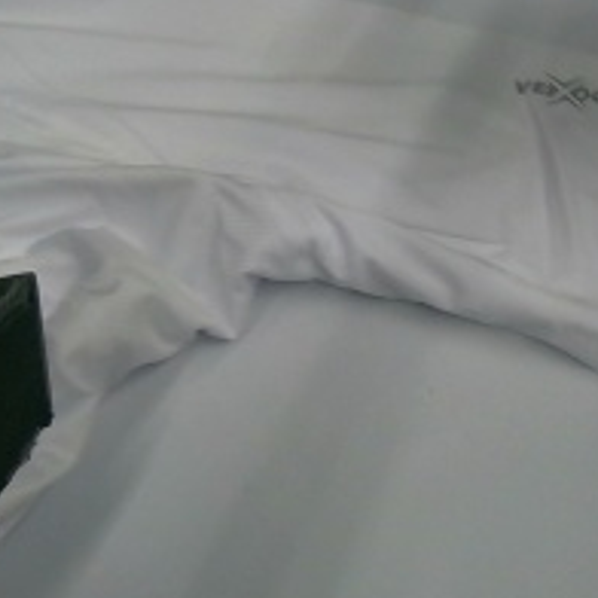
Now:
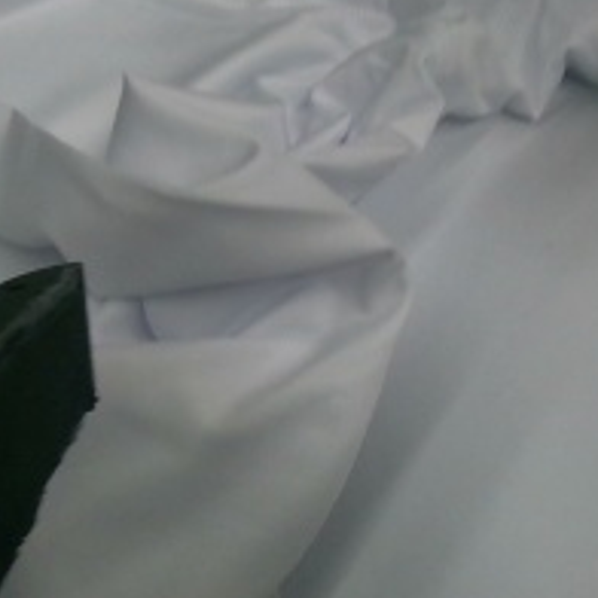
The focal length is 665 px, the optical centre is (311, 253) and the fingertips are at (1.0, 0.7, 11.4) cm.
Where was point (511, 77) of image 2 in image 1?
[199, 309]
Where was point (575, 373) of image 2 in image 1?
out of view
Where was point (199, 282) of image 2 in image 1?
out of view
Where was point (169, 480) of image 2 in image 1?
out of view
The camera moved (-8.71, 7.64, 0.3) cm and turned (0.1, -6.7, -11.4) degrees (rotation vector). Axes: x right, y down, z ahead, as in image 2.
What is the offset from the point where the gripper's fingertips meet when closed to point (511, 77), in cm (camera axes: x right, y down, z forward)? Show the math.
Same point in image 1: (199, 309)
Lens distortion: small
Corrected for the turn = (199, 309) rotated by (-0.1, 6.7, 11.4) degrees = (268, 294)
Disparity in x = 268 − 511 = -243 px
Pixels from centre = 268 − 311 = -43 px
Depth = (focal length × move right − pixels from centre × move ahead) ÷ disparity = (665 × (-8.71) − (-43) × 0.3) ÷ (-243) = (-5792.15 − (-12.9)) ÷ (-243) = -5779.25 ÷ (-243) = 23.8 cm
Right of the camera = (x − centre x) × depth ÷ focal length = (511 − 311) × 23.8 ÷ 665 = 7.2 cm
Down from the camera = (y − centre y) × depth ÷ focal length = (77 − 253) × 23.8 ÷ 665 = -6.3 cm
From the fingertips = (right, down, depth) − fingertips = (7.2, -6.3, 23.8) − (1.0, 0.7, 11.4) = (6.2, -7.0, 12.4) cm
Between the fingers? no
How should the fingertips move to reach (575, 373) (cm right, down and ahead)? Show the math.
Same point in image 1: out of view, so can't triangulate
Estimated depth ≈ 19.1 cm
Right of the camera = (x − centre x) × depth ÷ focal length = (575 − 311) × 19.1 ÷ 665 = 7.6 cm
Down from the camera = (y − centre y) × depth ÷ focal length = (373 − 253) × 19.1 ÷ 665 = 3.4 cm
From the fingertips = (right, down, depth) − fingertips = (7.6, 3.4, 19.1) − (1.0, 0.7, 11.4) = (6.6, 2.7, 7.7) cm
Between the fingers? no
